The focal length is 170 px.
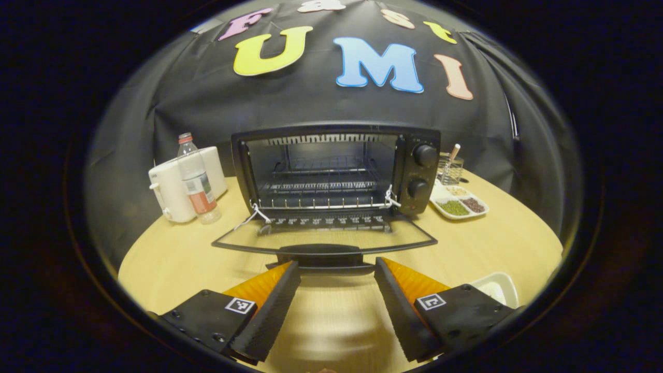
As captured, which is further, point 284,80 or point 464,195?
point 284,80

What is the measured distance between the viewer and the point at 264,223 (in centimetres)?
32.3

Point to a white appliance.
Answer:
[173, 189]

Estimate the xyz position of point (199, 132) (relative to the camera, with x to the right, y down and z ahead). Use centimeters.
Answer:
(-56.2, -27.5, 50.2)

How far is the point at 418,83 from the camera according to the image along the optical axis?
466mm

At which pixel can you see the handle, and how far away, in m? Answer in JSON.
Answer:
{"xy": [319, 255], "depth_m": 0.149}

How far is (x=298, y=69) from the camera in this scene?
0.448 meters

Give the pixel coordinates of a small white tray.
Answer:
(497, 287)

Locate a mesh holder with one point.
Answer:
(448,168)

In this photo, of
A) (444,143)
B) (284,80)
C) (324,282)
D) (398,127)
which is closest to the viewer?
(324,282)

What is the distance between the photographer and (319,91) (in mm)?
497

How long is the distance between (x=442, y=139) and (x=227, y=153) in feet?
2.959

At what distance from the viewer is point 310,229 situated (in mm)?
298

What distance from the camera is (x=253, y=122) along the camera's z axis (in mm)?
528

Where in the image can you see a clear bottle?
[193,179]

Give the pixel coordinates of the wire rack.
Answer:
(322, 186)

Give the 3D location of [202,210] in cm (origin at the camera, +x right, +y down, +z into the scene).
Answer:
(-30.9, 5.8, 30.9)

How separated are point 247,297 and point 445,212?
38.3cm

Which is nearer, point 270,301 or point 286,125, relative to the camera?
point 270,301

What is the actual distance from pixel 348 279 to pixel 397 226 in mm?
154

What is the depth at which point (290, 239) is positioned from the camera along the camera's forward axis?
28.1cm

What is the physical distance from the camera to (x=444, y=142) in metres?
0.562

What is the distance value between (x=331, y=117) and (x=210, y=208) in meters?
0.501
